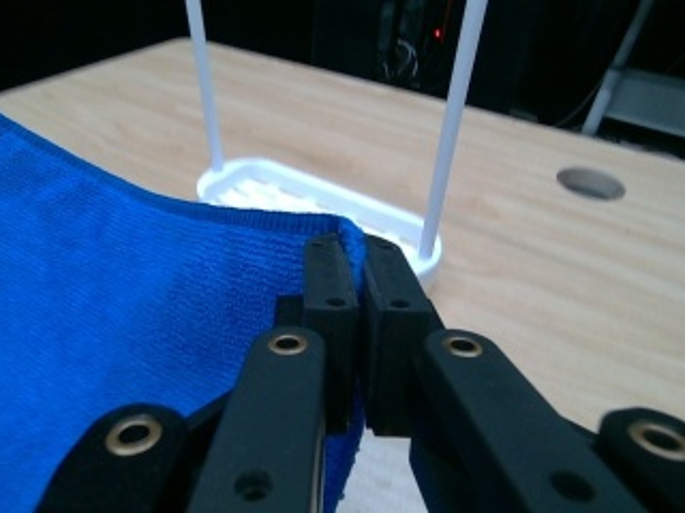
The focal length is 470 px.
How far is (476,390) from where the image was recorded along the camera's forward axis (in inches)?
2.43

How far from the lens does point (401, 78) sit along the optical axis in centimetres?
180.7

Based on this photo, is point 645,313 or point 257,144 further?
point 257,144

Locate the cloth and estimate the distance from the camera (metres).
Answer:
(39,311), 0.163 metres

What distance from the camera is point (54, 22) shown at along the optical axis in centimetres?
101.1

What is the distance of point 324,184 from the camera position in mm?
319

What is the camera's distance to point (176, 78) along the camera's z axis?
0.523 metres

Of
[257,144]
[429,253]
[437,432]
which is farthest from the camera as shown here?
[257,144]

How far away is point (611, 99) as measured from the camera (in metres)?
1.431

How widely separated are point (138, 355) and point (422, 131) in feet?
1.161

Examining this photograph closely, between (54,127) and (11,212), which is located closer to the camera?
(11,212)

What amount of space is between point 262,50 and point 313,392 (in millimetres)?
1617

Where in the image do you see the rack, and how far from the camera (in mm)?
(328, 201), 315 mm

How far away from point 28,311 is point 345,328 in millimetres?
145

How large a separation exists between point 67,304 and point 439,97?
80.53 inches

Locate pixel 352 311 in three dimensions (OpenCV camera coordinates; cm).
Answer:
(0.1, 0.9, 7.8)

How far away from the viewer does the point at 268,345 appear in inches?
2.75

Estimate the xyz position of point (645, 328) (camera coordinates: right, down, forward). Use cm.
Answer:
(16.4, 3.9, 26.3)

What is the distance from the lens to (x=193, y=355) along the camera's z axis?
0.146m
